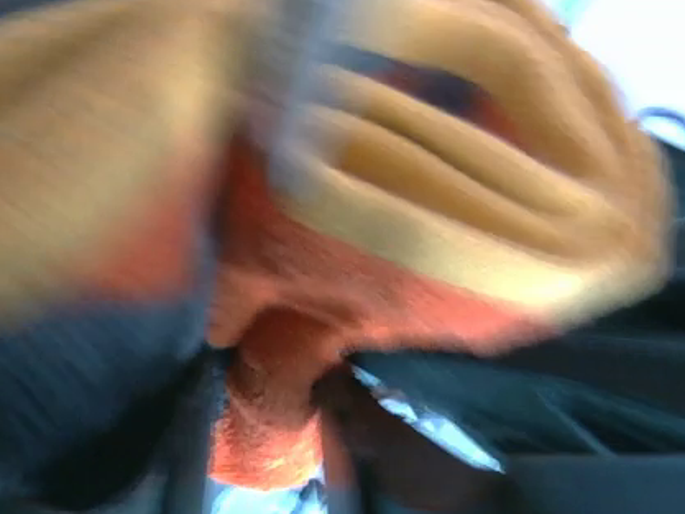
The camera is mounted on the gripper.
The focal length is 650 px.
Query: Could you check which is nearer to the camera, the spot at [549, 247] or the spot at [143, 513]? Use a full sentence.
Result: Between the spot at [549, 247] and the spot at [143, 513], the one more in the foreground is the spot at [143, 513].
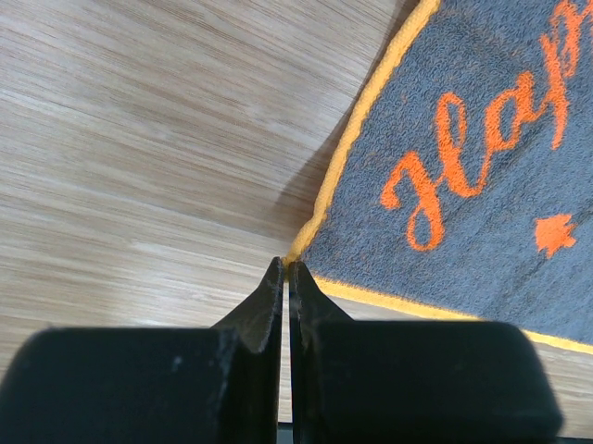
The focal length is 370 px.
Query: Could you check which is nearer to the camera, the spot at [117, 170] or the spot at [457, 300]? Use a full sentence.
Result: Between the spot at [117, 170] and the spot at [457, 300], the one more in the foreground is the spot at [117, 170].
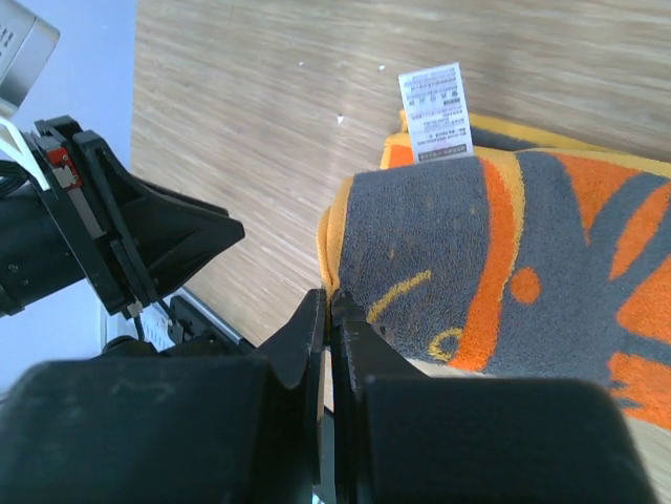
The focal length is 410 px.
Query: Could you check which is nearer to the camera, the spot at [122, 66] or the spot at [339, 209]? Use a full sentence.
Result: Between the spot at [122, 66] and the spot at [339, 209], the one more in the foreground is the spot at [339, 209].
